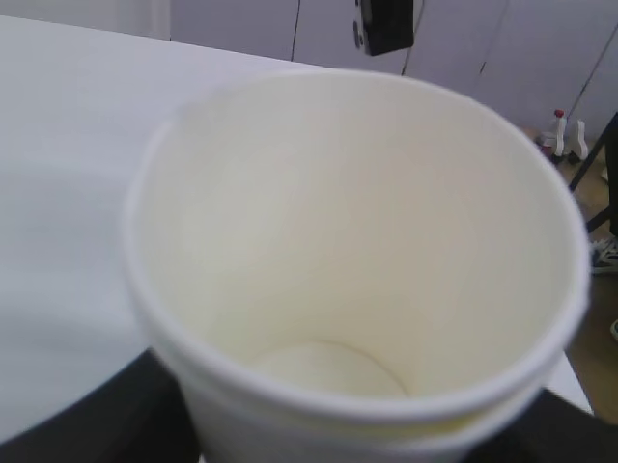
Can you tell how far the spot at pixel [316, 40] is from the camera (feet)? 4 feet
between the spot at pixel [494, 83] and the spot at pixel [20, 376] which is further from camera The spot at pixel [494, 83]
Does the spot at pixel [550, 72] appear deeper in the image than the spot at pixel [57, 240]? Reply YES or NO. YES
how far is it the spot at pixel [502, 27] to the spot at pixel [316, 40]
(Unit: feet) 2 feet
